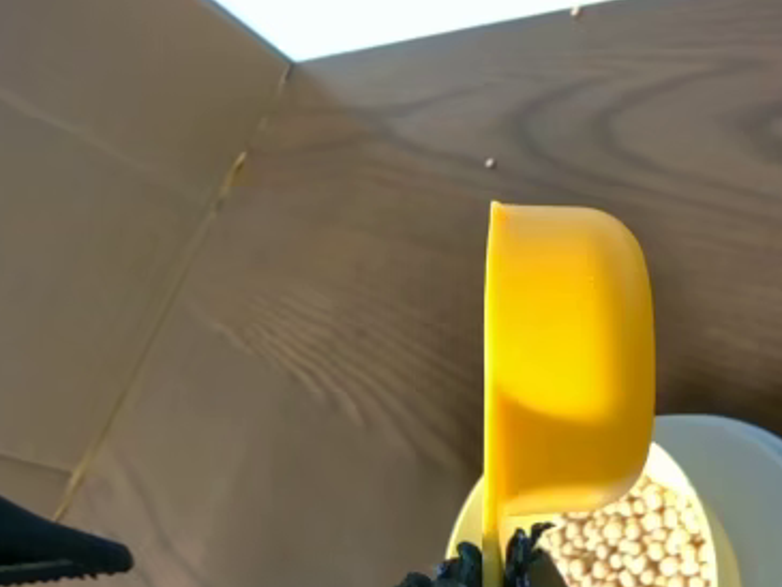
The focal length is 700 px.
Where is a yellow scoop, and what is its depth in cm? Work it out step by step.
Pixel: (566, 288)
Edge pixels: (484, 398), (651, 400)
Size in pixels = sqrt((651 - 484)^2 + (400 - 398)^2) = 167 px
Real size ≈ 2.6 cm
Distance = focal length * real size / size in pixels = 700 * 2.6 / 167 = 10.9 cm
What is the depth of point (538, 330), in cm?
10.1
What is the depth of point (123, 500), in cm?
76.9
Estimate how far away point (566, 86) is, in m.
0.495
